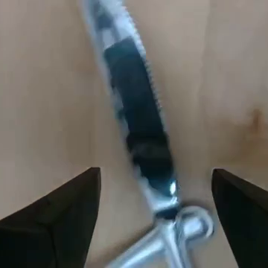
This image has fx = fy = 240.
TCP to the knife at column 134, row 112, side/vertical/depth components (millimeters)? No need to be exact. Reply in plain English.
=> Looks like 10 millimeters left, 28 millimeters up and 7 millimeters forward.
